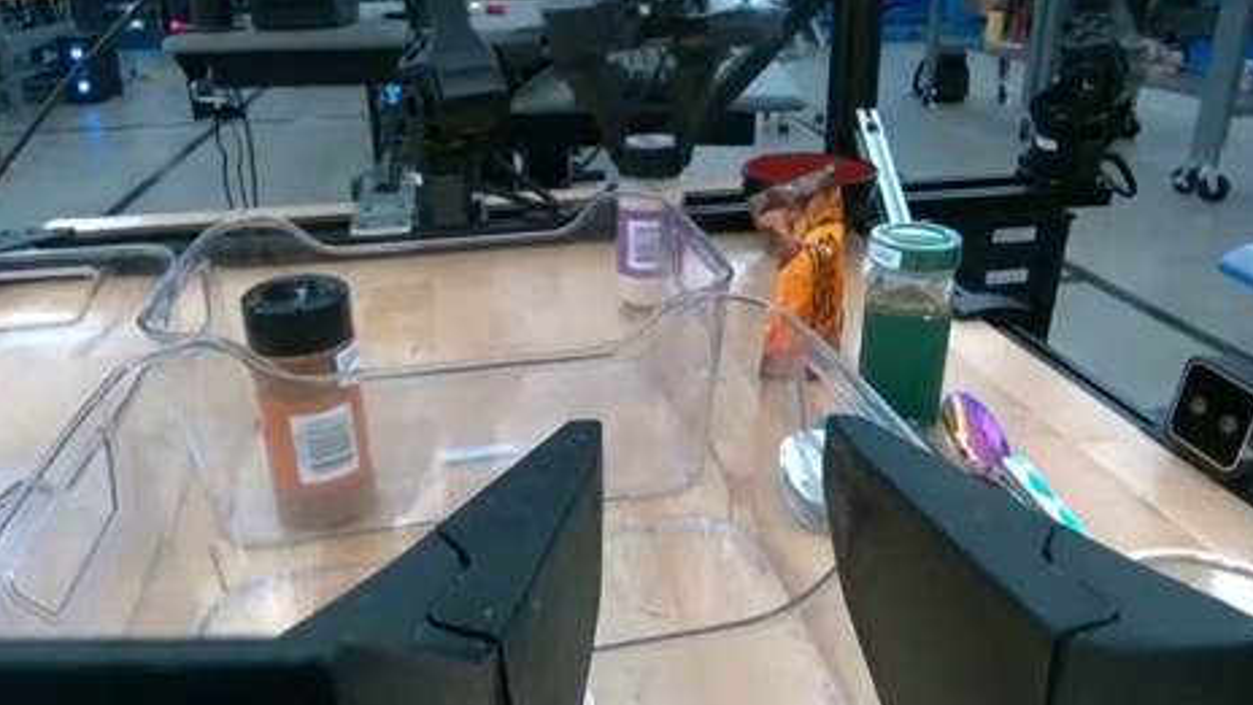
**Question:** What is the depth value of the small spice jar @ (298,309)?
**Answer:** Its depth is about 0.363 metres.

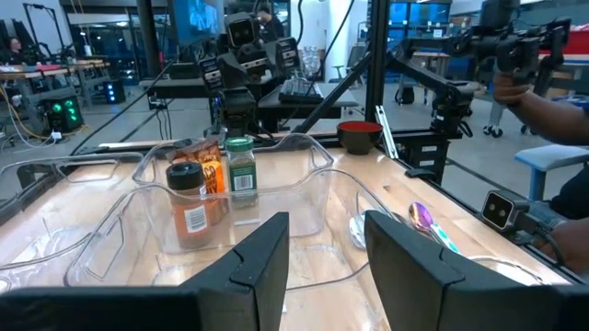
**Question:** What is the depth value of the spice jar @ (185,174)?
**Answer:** Its depth is about 0.362 metres.

